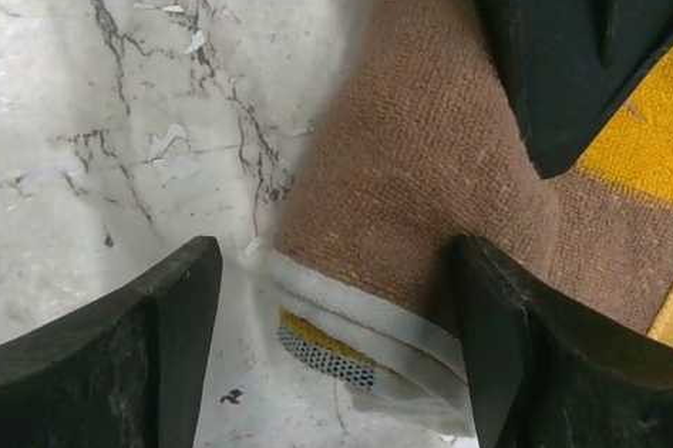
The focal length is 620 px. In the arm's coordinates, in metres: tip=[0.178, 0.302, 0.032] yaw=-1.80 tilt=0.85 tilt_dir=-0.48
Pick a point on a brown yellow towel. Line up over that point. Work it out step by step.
Brown yellow towel: pixel (639, 231)
Going straight down, the gripper lands at: (337, 248)
Error right in the picture ≈ 0.089 m
Error up in the picture ≈ -0.001 m
Picture right, in the arm's axes = (cos(yaw), sin(yaw)) = (cos(-1.80), sin(-1.80)) = (-0.227, -0.974)
Picture up, in the arm's axes = (-sin(yaw), cos(yaw)) = (0.974, -0.227)
Move = error right · picture right + error up · picture up = 0.089 · (-0.227, -0.974) + (-0.001) · (0.974, -0.227) = (-0.021, -0.086) m
Target = tip + move = (0.178, 0.302) + (-0.021, -0.086) = (0.157, 0.216) m
Length of the move = √((-0.021)² + (-0.086)²) = 0.089 m
Lined up before the move (within 0.02 m)? 0.089 ≥ 0.02, so no
